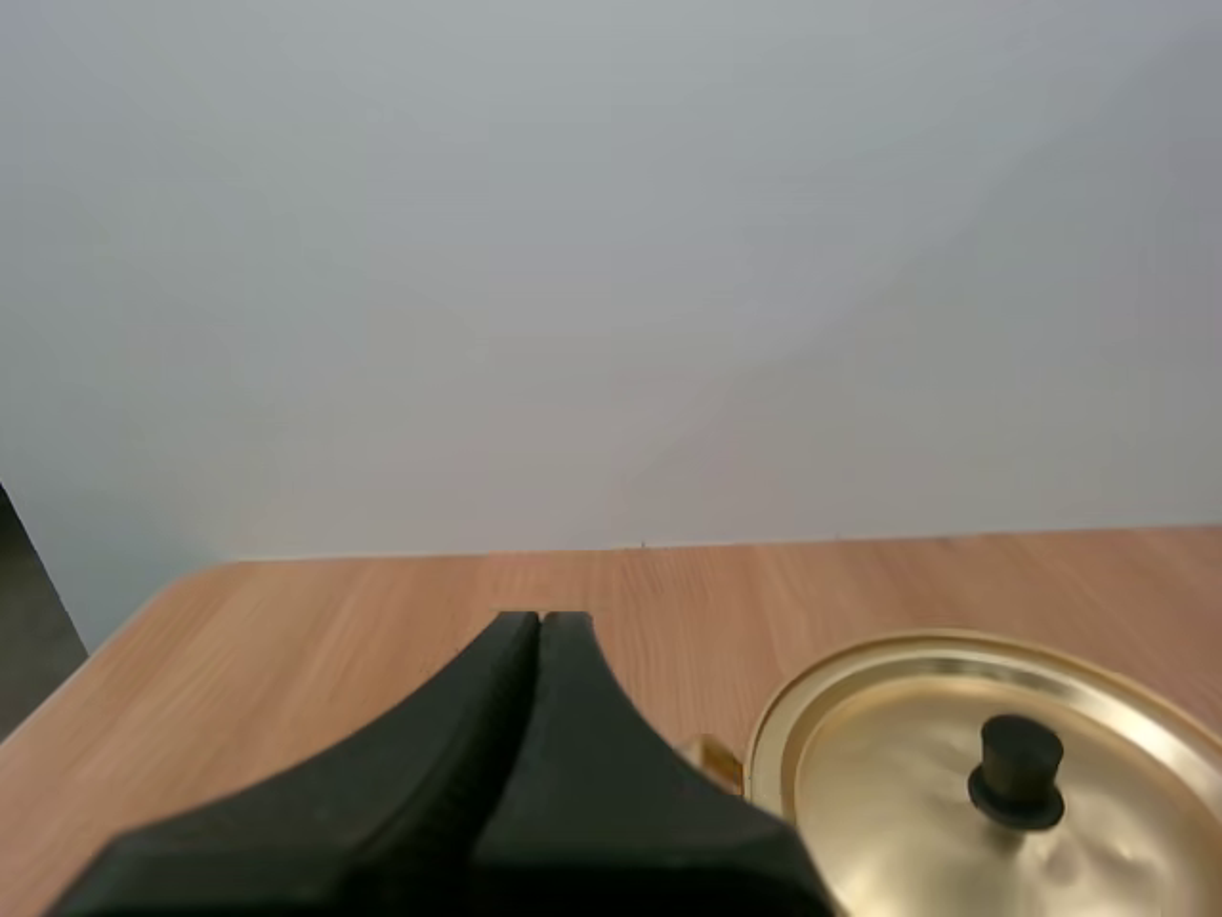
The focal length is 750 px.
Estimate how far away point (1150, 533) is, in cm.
51.2
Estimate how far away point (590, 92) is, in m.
0.394
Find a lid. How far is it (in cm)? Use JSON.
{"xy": [951, 772], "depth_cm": 24.6}
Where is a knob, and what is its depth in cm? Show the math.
Position in the image: (1012, 788)
Endpoints: (1016, 715), (1016, 828)
Span in the image = 828 − 715 = 113 px
True span ≈ 3.3 cm
Depth = focal length × true span / span in the image = 750 × 3.3 / 113 = 21.9 cm
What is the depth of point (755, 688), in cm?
39.6
